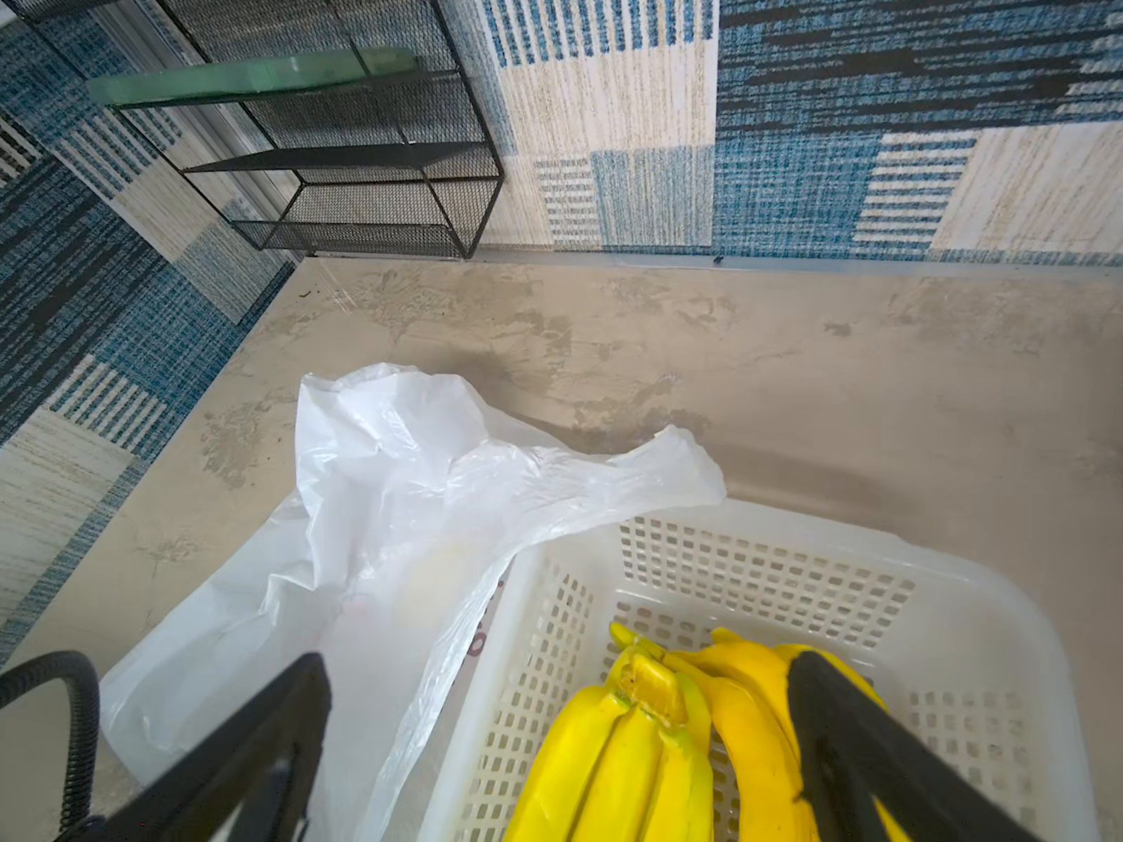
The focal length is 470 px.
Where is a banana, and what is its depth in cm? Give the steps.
Position in the image: (583, 726)
Opposite edges: (537, 755), (590, 780)
Size in pixels = √((590 − 537)² + (780 − 755)²) = 59 px
Real size ≈ 3.2 cm
Depth = focal length × real size / size in pixels = 470 × 3.2 / 59 = 25.5 cm
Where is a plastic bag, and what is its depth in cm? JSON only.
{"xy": [434, 486], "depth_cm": 37.7}
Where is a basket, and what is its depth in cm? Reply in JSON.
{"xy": [934, 626], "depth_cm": 26.3}
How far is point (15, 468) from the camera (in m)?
0.515
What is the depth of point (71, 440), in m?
0.555
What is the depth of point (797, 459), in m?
0.393
